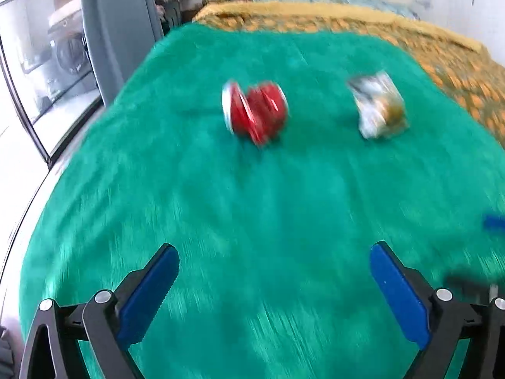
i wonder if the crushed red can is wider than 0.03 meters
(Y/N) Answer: Y
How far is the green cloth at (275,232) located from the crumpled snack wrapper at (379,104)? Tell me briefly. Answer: Roughly 0.188 meters.
